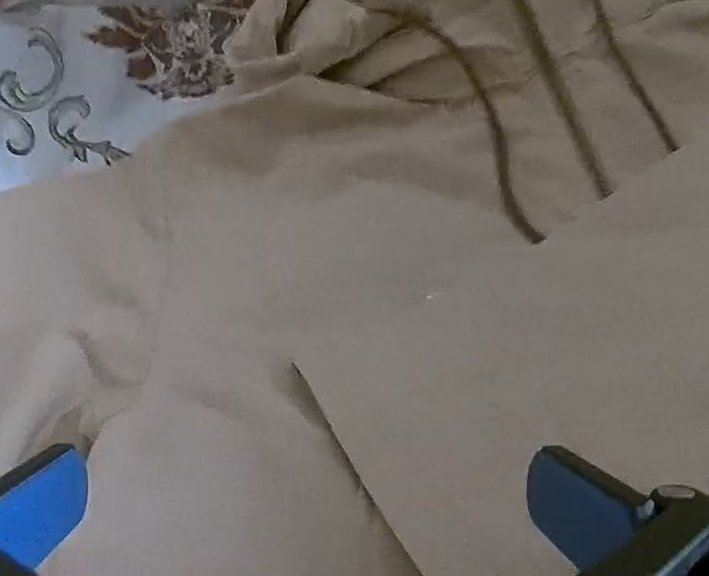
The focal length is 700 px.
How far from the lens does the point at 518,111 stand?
37.5 centimetres

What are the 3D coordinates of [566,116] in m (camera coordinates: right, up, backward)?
(0.121, 0.096, -0.371)

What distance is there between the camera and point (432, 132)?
37.9 cm

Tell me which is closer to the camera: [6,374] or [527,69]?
[6,374]

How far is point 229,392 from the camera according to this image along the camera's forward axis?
0.28 metres

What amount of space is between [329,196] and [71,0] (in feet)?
1.00

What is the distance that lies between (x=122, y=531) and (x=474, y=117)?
281 millimetres

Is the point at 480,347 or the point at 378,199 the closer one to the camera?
the point at 480,347

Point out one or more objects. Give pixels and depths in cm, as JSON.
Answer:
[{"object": "beige hooded jacket", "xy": [394, 214], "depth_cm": 36.1}]

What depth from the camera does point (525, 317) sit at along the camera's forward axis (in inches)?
11.95

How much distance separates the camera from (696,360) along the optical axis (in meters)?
0.27

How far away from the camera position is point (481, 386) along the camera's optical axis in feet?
0.91

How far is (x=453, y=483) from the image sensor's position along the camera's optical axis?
0.797ft

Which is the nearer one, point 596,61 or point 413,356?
point 413,356

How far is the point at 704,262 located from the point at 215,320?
0.781 feet

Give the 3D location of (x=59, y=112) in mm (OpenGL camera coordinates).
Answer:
(-209, 126, -449)

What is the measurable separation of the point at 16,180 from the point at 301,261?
207 millimetres

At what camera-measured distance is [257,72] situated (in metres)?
0.39
